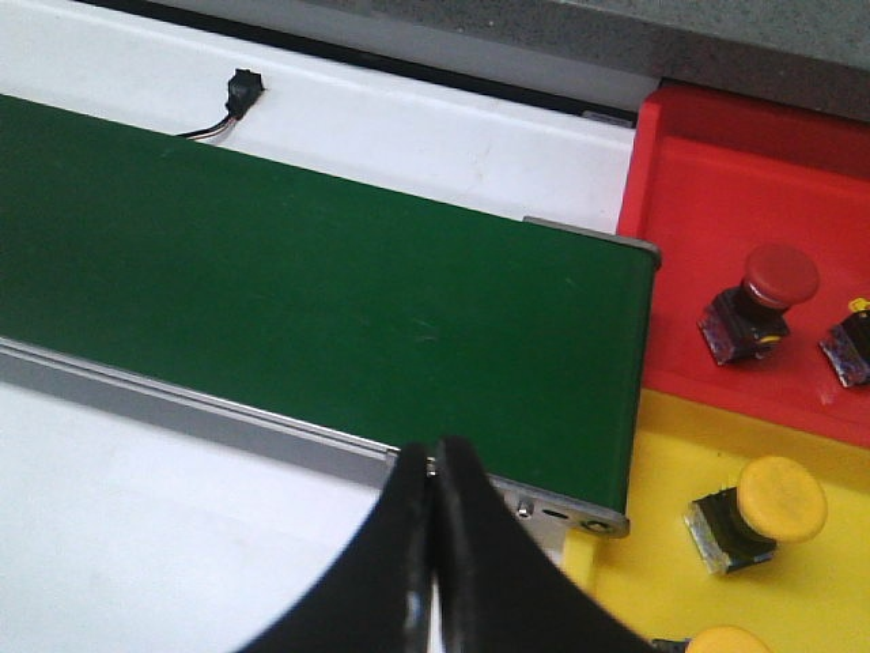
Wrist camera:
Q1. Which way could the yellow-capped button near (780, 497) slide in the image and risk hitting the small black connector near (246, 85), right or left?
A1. Left

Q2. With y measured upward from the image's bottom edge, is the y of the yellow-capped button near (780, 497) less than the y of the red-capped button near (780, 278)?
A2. Yes

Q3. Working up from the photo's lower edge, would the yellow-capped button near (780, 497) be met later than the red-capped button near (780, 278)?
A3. No

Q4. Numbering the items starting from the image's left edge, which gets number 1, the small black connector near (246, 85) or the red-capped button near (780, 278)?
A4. The small black connector

